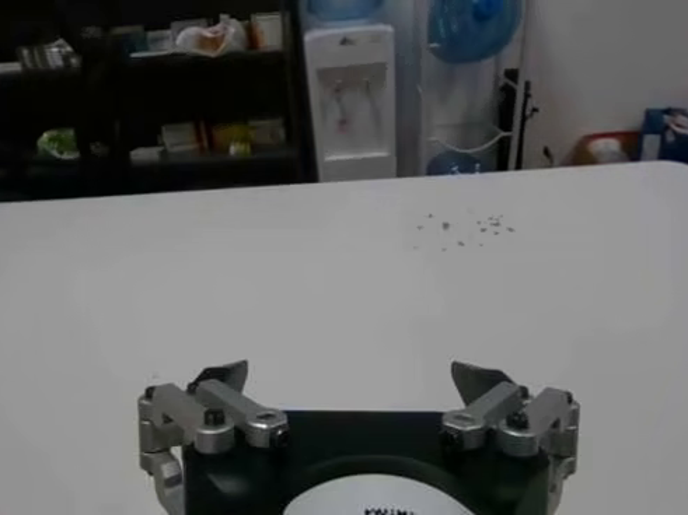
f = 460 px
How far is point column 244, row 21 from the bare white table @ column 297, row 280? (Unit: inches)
58.1 inches
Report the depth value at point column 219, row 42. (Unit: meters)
1.553 meters
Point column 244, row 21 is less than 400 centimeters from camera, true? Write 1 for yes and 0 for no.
1
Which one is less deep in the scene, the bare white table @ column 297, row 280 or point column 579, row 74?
The bare white table @ column 297, row 280
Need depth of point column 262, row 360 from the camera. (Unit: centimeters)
36.6 centimeters
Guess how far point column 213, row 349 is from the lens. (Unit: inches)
15.0 inches
